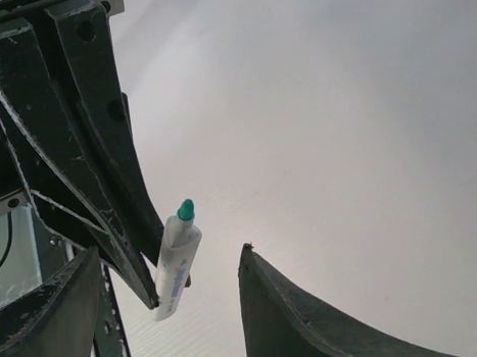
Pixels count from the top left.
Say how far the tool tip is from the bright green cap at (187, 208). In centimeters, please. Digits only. 2.8
